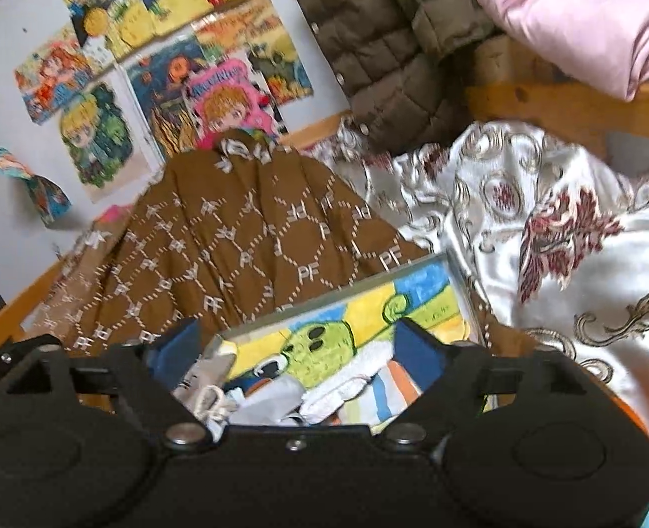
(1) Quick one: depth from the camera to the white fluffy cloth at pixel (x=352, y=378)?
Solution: About 12.5in.
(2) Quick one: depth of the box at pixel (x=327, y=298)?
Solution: About 20.5in.
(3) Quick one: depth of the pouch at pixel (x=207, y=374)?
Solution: About 16.1in.
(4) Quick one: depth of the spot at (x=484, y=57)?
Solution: About 20.1in.
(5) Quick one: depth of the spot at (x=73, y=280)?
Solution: About 32.8in.
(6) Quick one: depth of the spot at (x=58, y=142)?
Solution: About 39.6in.
